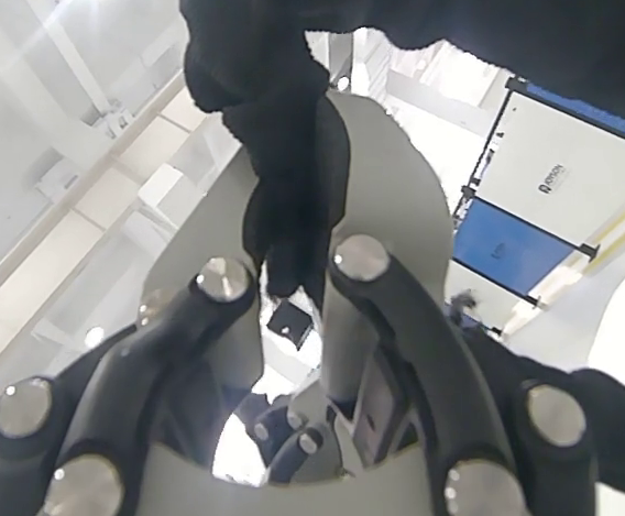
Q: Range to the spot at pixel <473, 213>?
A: about 442.2 cm
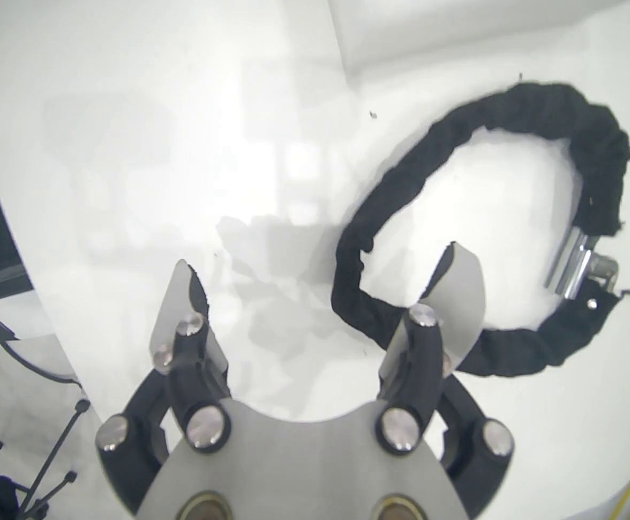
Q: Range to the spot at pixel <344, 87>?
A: about 15.9 cm
